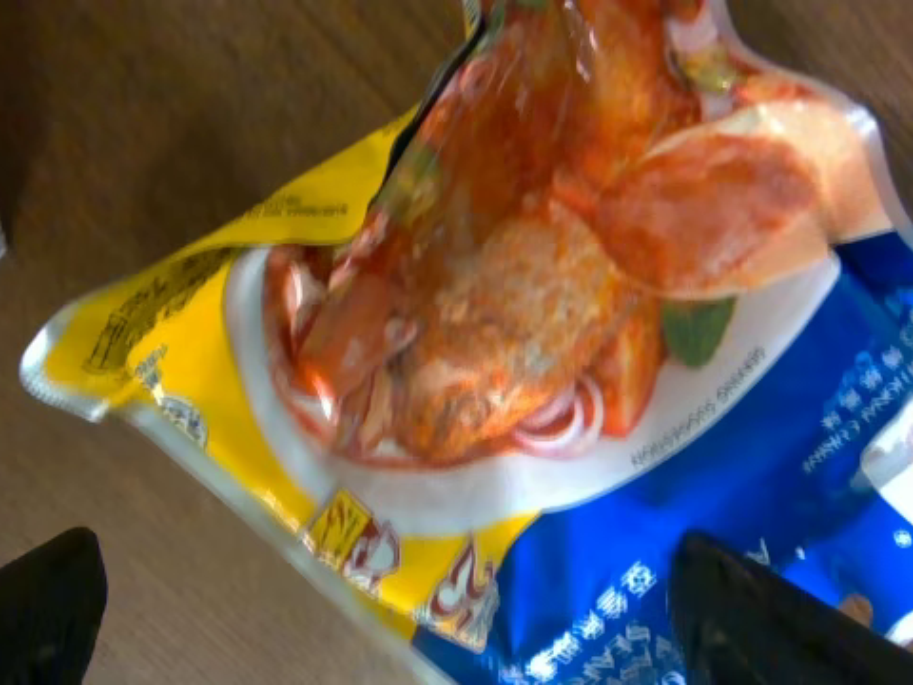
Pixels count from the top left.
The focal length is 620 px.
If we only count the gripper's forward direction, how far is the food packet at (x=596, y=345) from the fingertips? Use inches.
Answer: Approximately 1.3 in
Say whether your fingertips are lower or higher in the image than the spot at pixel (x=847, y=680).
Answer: Higher
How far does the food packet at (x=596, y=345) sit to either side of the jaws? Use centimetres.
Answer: Right by 4.1 cm
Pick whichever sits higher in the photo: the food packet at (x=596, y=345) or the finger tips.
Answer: The food packet at (x=596, y=345)
